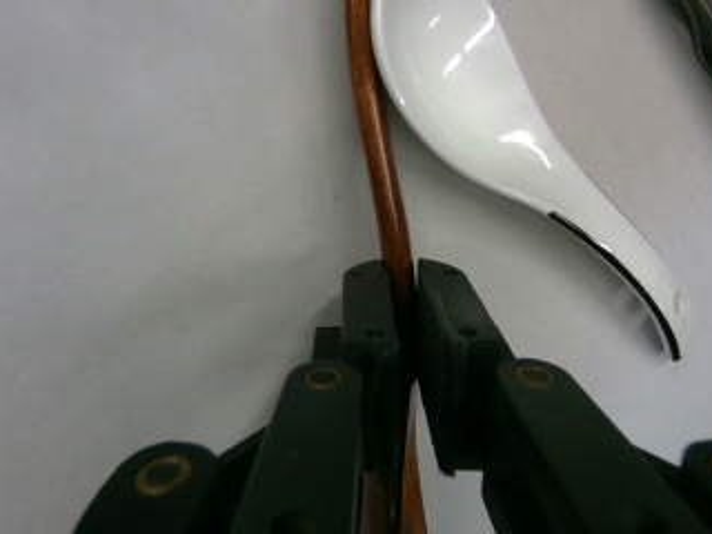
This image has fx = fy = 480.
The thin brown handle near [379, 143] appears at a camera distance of 10.8 cm.
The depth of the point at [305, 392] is 6.7 cm.
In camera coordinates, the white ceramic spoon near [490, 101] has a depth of 12.0 cm.
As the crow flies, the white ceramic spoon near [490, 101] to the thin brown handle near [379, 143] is 3.4 cm.
